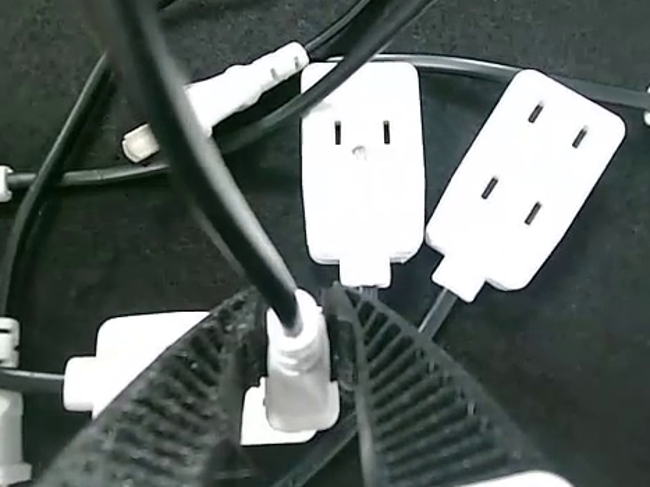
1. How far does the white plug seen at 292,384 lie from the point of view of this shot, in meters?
Around 0.124 m
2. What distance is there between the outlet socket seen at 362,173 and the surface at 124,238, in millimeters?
Around 66 mm
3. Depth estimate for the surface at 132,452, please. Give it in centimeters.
Around 8.9 cm
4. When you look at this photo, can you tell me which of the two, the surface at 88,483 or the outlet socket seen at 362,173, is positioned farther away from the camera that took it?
The outlet socket seen at 362,173
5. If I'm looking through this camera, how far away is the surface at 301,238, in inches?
Around 6.6 in
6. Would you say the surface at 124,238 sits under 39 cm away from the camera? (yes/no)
Yes
